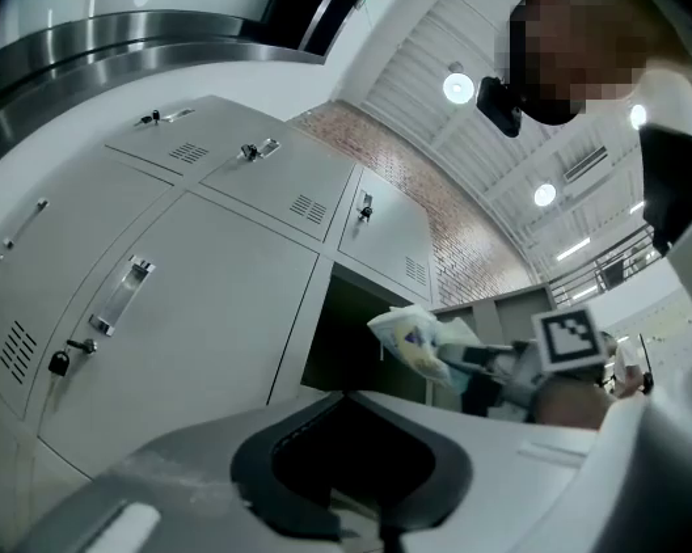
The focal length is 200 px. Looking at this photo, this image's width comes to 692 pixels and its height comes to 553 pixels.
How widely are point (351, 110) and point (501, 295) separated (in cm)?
331.3

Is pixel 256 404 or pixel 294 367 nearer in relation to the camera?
pixel 256 404

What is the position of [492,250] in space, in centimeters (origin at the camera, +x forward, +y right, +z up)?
(238.3, 199.0, 36.6)

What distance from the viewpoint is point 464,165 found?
3233 mm

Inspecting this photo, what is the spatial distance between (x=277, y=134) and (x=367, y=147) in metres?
1.734

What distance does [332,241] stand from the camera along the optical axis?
376 millimetres

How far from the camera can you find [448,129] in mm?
2870

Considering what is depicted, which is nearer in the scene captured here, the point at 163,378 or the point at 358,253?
the point at 163,378

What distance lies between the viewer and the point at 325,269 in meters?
0.335

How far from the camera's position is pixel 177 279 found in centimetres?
20.6

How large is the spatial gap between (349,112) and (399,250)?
297.0 cm

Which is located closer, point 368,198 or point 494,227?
point 368,198

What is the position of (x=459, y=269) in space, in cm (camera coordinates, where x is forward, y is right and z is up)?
(153.5, 94.0, 6.7)

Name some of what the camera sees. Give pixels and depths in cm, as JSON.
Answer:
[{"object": "packet", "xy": [417, 337], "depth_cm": 23.6}]

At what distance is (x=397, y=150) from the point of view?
2.364 meters

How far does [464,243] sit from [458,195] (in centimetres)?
136.5

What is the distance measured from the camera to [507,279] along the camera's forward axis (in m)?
2.241

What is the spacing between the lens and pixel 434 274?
1.674 ft
